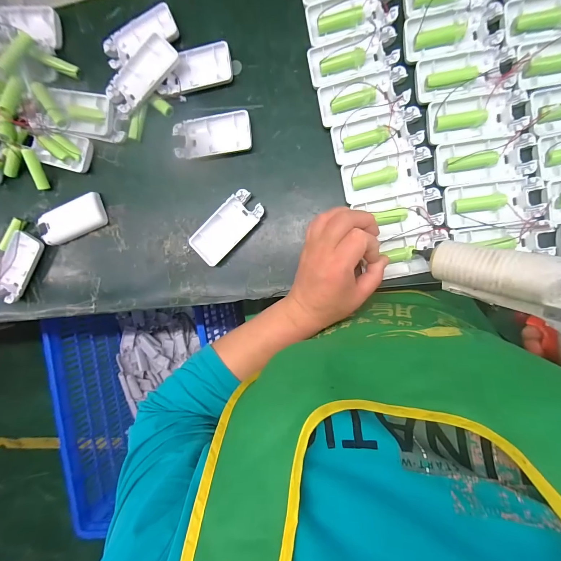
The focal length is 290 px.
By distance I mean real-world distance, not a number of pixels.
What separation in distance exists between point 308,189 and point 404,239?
12.4 centimetres

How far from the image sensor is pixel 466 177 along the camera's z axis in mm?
316

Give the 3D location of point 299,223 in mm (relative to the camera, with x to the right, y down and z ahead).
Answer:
(23, -68, 347)

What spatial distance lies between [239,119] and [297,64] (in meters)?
0.093

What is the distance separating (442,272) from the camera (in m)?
0.275

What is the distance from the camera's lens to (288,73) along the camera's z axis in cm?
34.0

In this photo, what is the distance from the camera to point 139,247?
0.372 metres

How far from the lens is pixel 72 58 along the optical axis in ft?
1.206

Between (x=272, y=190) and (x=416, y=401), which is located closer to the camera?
(x=416, y=401)

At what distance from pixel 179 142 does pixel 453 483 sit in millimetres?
405

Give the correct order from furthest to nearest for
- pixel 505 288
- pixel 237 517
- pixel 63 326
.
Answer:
pixel 63 326, pixel 505 288, pixel 237 517

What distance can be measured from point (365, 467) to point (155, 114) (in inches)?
16.34

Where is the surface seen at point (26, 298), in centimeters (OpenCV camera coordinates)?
(-34.7, 2.4, 39.6)

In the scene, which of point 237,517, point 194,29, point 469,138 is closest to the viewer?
point 237,517

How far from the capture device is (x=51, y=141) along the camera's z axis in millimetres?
359

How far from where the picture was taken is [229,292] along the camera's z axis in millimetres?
359

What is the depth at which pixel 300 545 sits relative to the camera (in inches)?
6.08

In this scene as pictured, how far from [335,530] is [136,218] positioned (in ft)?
1.224

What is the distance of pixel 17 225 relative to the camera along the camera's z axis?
0.376 m

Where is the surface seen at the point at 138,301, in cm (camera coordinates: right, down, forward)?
(-18.6, 2.8, 38.0)

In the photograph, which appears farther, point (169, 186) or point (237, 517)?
point (169, 186)

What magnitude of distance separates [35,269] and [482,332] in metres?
0.525

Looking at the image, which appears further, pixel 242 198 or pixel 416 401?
pixel 242 198
